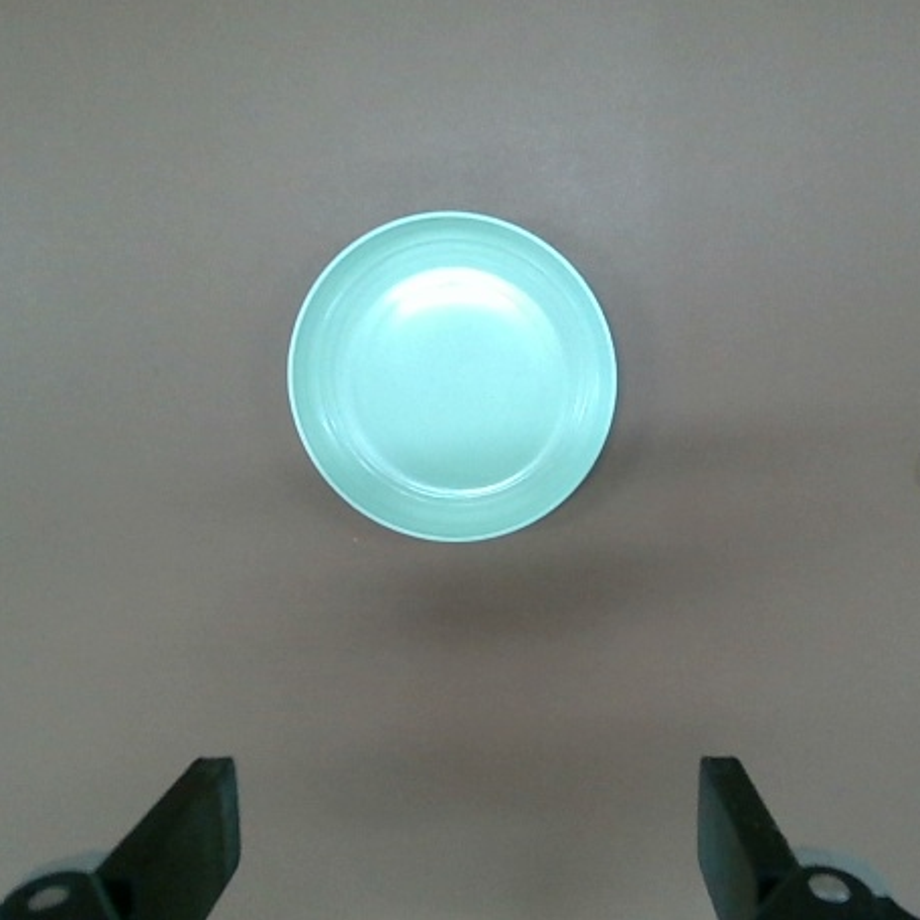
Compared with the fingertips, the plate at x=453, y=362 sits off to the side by 1.2 inches left.
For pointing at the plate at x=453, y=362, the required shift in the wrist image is up.
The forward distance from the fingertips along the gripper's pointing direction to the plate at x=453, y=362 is 13.2 inches.
